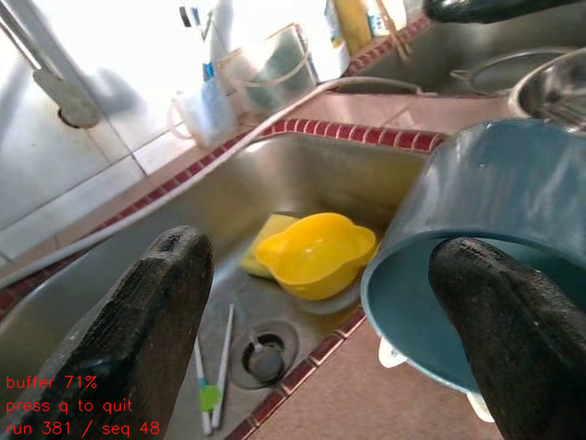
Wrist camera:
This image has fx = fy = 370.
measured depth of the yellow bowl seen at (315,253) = 445 mm
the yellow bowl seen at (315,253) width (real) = 106 mm
